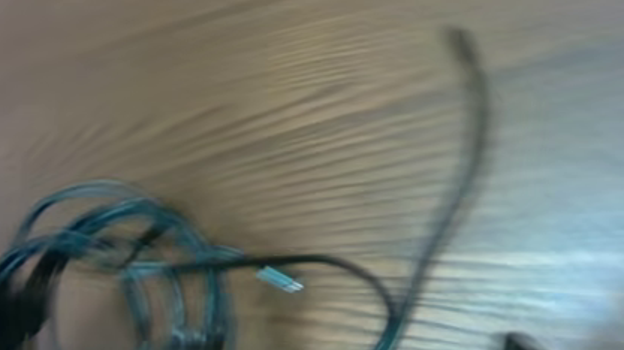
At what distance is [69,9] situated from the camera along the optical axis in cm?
54.5

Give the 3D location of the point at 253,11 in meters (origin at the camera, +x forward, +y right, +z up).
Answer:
(0.404, -0.047, 0.134)

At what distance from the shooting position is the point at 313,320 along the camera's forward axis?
0.304 metres

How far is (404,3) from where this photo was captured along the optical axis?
33.1 cm

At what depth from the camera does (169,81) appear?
0.432 meters

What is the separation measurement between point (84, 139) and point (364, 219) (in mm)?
299

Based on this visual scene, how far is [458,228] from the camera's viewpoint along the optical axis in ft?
0.894

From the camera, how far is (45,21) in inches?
22.16

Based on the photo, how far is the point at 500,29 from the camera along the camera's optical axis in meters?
0.291

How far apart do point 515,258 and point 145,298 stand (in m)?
0.268

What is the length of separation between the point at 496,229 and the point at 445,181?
4.1cm

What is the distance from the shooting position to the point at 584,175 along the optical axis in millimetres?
245

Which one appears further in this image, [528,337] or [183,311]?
[183,311]

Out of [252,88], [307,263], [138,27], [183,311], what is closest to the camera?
[307,263]

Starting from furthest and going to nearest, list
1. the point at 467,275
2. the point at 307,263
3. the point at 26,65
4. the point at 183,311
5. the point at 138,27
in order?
the point at 26,65 > the point at 138,27 > the point at 183,311 > the point at 307,263 > the point at 467,275

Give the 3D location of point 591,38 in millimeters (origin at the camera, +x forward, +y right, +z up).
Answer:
(261, 159, 78)

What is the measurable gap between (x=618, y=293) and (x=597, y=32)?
0.477 ft

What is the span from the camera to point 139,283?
0.383 m

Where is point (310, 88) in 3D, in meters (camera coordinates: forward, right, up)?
(0.353, 0.000, 0.062)

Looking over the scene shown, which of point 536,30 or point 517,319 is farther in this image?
point 536,30

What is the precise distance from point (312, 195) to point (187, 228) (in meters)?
0.107

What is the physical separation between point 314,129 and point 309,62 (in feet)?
0.181

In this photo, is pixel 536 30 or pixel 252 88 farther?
pixel 252 88
